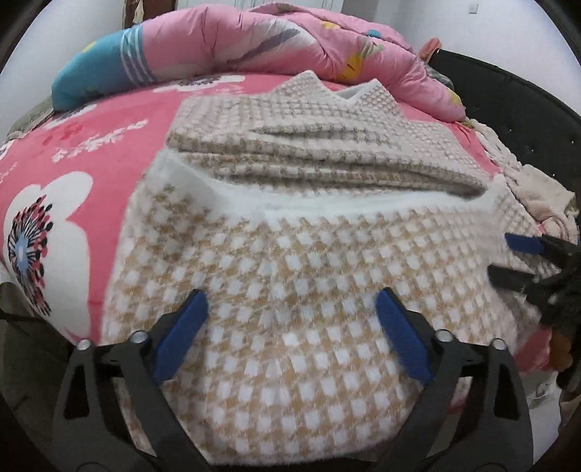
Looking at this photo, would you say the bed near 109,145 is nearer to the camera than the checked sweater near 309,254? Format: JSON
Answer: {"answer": false}
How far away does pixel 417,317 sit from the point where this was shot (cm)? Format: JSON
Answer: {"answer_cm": 8.2}
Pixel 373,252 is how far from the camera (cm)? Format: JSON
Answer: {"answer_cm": 13.3}
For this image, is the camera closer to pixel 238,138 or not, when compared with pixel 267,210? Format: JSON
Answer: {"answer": false}
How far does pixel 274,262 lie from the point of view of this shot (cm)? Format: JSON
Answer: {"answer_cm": 11.9}
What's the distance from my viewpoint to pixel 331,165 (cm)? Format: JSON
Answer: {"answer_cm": 17.5}
